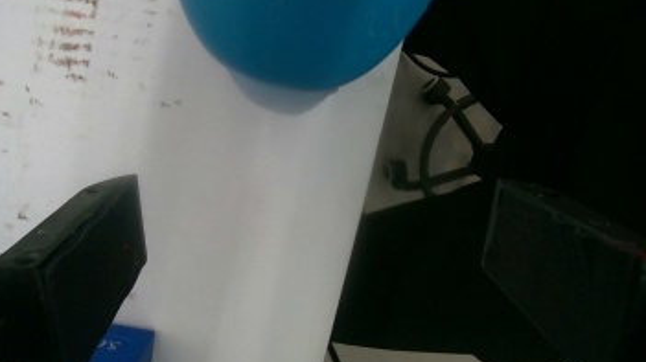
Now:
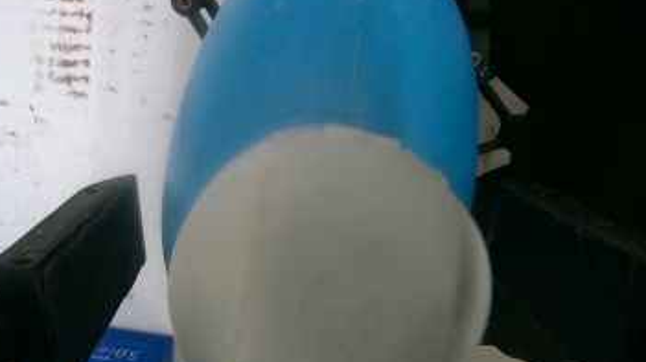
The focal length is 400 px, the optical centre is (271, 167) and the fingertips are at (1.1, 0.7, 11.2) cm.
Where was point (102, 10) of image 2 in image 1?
out of view
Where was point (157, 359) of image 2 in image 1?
[137, 351]
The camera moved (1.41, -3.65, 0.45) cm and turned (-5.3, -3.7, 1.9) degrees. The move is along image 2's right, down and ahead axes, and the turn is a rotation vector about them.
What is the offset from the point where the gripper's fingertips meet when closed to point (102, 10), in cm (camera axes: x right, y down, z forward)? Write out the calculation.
In image 1: out of view, so can't triangulate
Depth ~ 28.3 cm
Right of the camera ~ -12.1 cm
Down from the camera ~ -11.3 cm
Offset = (right, down, depth) - fingertips = (-12.1, -11.3, 28.3) - (1.1, 0.7, 11.2) = (-13.2, -12.0, 17.1) cm
Is that point where the fingertips would close? no
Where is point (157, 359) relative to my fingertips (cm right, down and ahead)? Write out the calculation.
In image 1: (137, 351)
Lens distortion: small
Corrected for the turn = (137, 351) rotated by (5.3, 3.7, -1.9) degrees = (175, 309)
Parallax in y = 309 - 359 = -50 px
Pixels from centre = 309 - 167 = 142 px
Depth = (focal length * move down - pixels from centre * move ahead) / parallax = (400 * (-3.65) - 142 * 0.45) / (-50) = (-1460 - 63.9) / (-50) = -1523.9 / (-50) = 30.5 cm
Right of the camera = (x - centre x) * depth / focal length = (157 - 271) * 30.5 / 400 = -8.7 cm
Down from the camera = (y - centre y) * depth / focal length = (359 - 167) * 30.5 / 400 = 14.6 cm
Offset = (right, down, depth) - fingertips = (-8.7, 14.6, 30.5) - (1.1, 0.7, 11.2) = (-9.8, 13.9, 19.3) cm
Is that point where the fingertips would close? no
